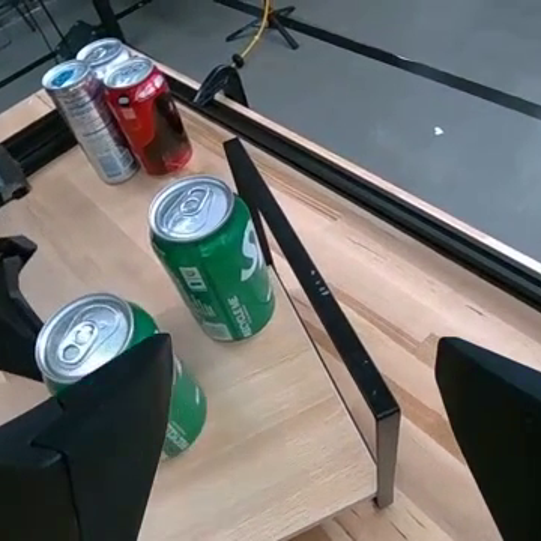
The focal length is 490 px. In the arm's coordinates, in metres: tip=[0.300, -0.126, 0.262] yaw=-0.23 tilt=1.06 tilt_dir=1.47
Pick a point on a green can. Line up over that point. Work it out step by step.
Green can: at (206, 247)
Going straight down, the gripper lands: below the image
Error right in the image ≈ -0.074 m
Error up in the image ≈ 0.140 m
Image right, in the arm's axes = (cos(yaw), sin(yaw)) = (cos(-0.23), sin(-0.23)) = (0.974, -0.228)
Image up, in the arm's axes = (-sin(yaw), cos(yaw)) = (0.228, 0.974)
Move = error right × image right + error up × image up = -0.074 × (0.974, -0.228) + 0.140 × (0.228, 0.974) = (-0.040, 0.153) m
New position = tip + move = (0.300, -0.126) + (-0.040, 0.153) = (0.260, 0.027) m
Distance to move = √((-0.040)² + 0.153²) = 0.158 m
Lined up before moving (within 0.02 m)? 0.158 ≥ 0.02, so no
